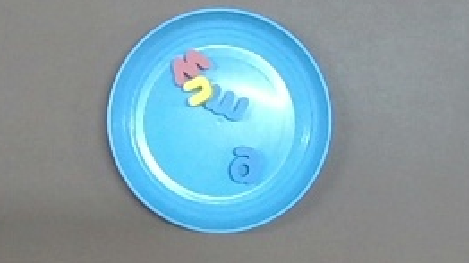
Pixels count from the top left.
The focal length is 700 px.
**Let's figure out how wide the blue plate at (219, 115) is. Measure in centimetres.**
19.9 cm

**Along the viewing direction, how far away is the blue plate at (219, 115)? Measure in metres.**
0.631 m

